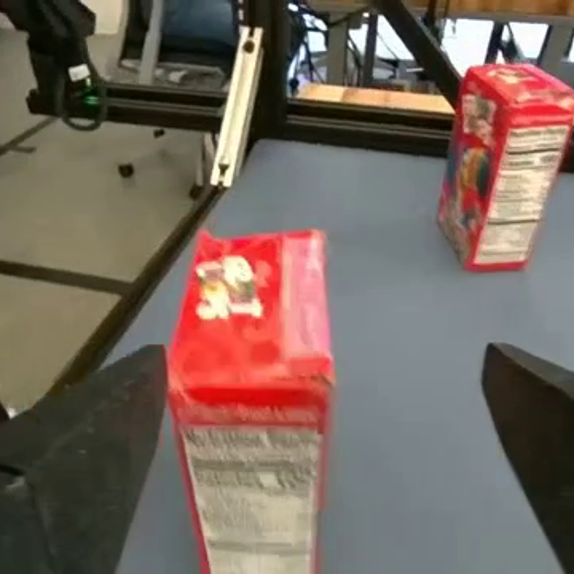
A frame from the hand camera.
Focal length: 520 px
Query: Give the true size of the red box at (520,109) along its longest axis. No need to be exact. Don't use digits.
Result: Thirteen centimetres
